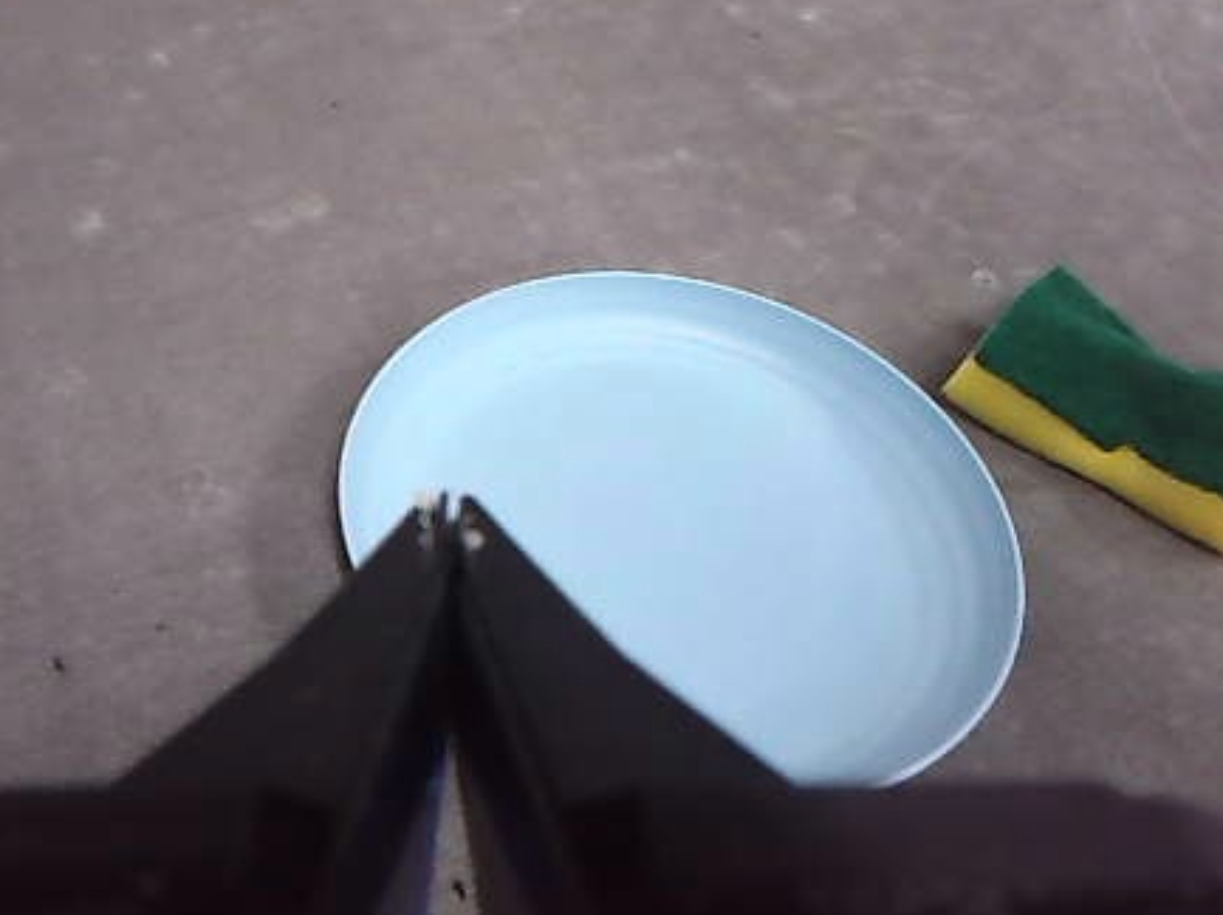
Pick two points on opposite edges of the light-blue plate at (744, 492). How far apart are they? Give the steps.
Physical size ≈ 20.3 cm
Edges: (402, 349), (1011, 652)
Size in pixels = √((1011 - 402)² + (652 - 349)²) = 680 px
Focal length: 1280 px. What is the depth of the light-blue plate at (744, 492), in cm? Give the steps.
Distance = focal length × physical size / size in pixels = 1280 × 20.3 / 680 = 38.2 cm
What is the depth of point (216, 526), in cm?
39.9
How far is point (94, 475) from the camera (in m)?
0.411
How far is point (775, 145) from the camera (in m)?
0.589
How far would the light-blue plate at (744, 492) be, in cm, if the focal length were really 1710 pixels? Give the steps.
Distance = focal length × physical size / size in pixels = 1710 × 20.3 / 680 = 51.0 cm
